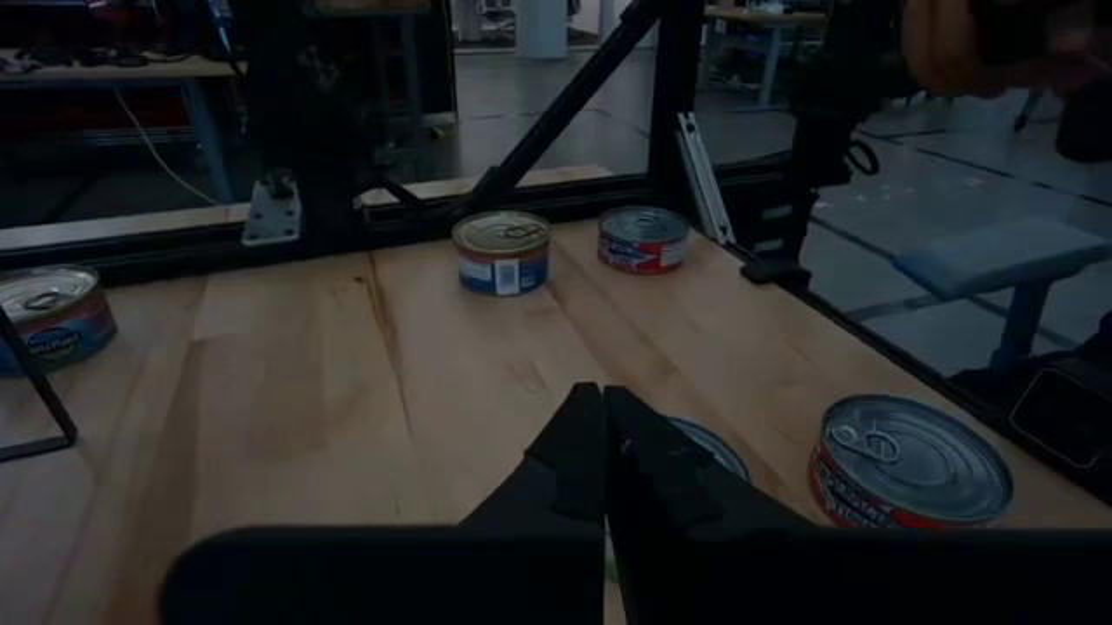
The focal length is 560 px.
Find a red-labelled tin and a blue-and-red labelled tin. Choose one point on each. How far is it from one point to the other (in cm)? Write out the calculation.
Red-labelled tin: pixel (643, 231), depth ≈ 52.2 cm
Blue-and-red labelled tin: pixel (52, 296), depth ≈ 38.4 cm
Offset across the image ≈ 43.3 cm
Depth offset = 52.2 − 38.4 = 13.8 cm
Distance = √(offset across the image² + depth offset²) = √(43.3² + 13.8²) = 45.4 cm
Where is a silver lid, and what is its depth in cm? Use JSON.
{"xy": [913, 457], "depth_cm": 28.3}
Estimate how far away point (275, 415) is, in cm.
35.0
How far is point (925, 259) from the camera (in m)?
0.72
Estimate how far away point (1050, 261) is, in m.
0.72
